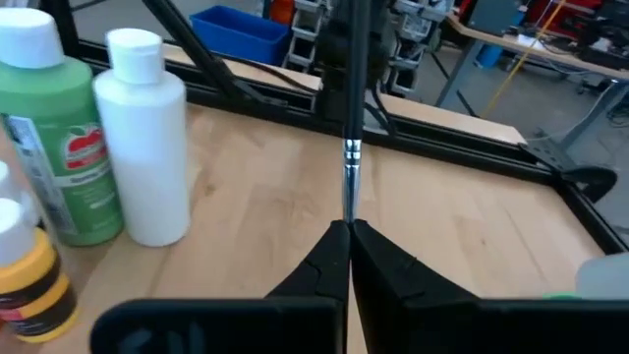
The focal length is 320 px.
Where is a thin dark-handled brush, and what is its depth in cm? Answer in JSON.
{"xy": [351, 147], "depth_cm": 10.9}
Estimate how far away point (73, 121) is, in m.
0.184
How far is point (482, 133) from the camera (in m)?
0.559
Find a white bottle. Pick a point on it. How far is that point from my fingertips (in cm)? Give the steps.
Where the fingertips would meet: pixel (347, 233), depth ≈ 10.9 cm
White bottle: pixel (145, 138), depth ≈ 19.3 cm
Ahead = object depth - fingertip depth = 19.3 - 10.9 = 8.4 cm
Right of the fingertips ≈ -11.3 cm
Down from the fingertips ≈ -4.3 cm
Straight-line distance = √(ahead² + right² + down²) = √(8.4² + (-11.3)² + (-4.3)²) = 14.7 cm
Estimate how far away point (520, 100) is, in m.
3.103
